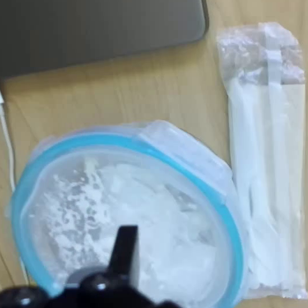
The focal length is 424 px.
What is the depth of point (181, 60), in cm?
29.5
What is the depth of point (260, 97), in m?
0.286
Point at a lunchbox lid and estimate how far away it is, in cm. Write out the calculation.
Position in the image: (140, 186)
Opposite edges: (17, 190), (246, 234)
Apparent size = sqrt((246 - 17)^2 + (234 - 190)^2) = 233 px
Physical size ≈ 15.0 cm
Distance from the camera = focal length * physical size / apparent size = 424 * 15.0 / 233 = 27.3 cm
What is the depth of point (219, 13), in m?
0.273
